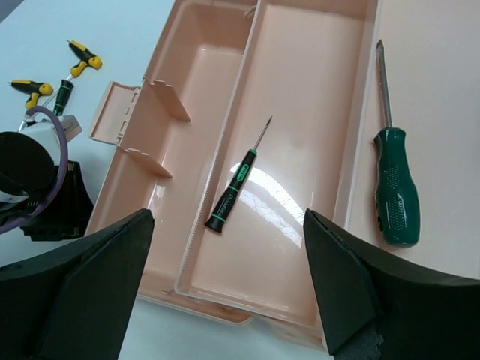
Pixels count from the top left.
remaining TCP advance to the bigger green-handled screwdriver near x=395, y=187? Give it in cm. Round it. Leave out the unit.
6
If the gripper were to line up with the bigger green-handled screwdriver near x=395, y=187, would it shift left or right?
right
